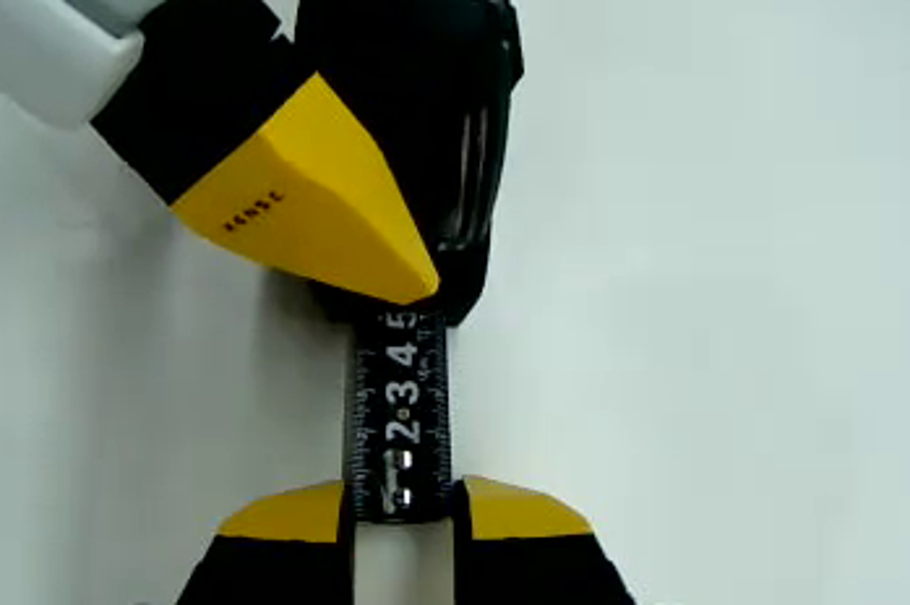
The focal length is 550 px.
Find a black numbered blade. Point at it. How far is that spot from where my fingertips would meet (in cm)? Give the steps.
Where the fingertips would meet: at (425, 473), depth ≈ 12.5 cm
Black numbered blade: at (395, 384), depth ≈ 12.3 cm
Forward = object depth - fingertip depth = 12.3 - 12.5 = -0.2 cm
Right of the fingertips ≈ -0.7 cm
Down from the fingertips ≈ -2.4 cm
Total distance = √(forward² + right² + down²) = √((-0.2)² + (-0.7)² + (-2.4)²) = 2.5 cm
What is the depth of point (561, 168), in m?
0.18
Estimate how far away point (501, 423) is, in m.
0.14
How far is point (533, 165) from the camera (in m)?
0.18
